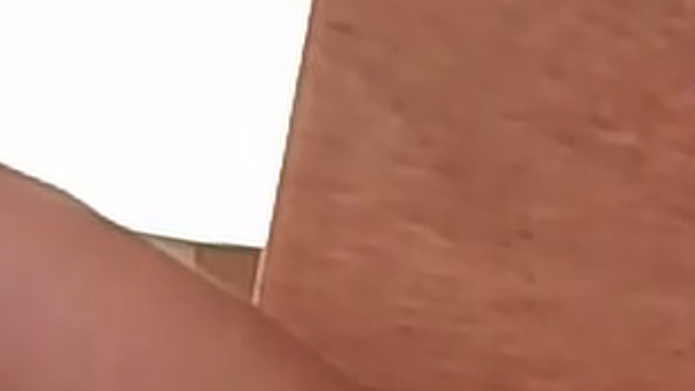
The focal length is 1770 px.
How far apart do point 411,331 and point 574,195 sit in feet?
0.199

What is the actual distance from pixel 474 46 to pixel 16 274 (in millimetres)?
170

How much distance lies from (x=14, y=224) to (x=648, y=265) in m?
0.155

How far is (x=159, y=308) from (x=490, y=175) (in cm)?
12.5

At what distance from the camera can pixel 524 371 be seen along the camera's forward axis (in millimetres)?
403

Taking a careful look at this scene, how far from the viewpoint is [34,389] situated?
319mm

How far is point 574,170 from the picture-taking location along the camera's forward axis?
448 millimetres

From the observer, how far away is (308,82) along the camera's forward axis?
479mm

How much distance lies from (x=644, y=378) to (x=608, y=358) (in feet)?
0.033

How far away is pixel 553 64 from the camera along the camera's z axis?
0.474 meters

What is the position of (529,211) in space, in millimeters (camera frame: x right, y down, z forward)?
(45, 4, 435)

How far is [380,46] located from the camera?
1.572ft

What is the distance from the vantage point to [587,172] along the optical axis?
449mm

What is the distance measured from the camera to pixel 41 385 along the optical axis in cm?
32.0

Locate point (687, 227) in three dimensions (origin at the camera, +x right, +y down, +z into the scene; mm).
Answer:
(85, 8, 438)

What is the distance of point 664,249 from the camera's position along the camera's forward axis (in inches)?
17.00

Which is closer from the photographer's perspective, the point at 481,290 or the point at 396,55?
the point at 481,290

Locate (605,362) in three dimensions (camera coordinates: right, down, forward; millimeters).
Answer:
(60, 39, 405)

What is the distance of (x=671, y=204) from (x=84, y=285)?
0.166 m
